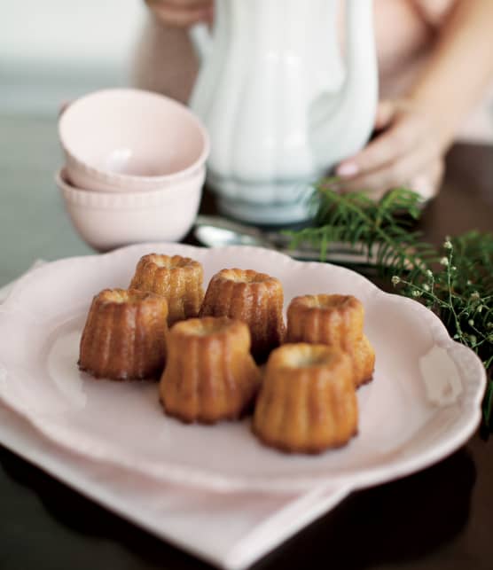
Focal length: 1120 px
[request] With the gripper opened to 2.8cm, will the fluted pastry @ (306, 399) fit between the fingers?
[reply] No
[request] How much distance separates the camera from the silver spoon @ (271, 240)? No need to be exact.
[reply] 91cm
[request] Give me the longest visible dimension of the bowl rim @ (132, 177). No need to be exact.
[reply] 11cm
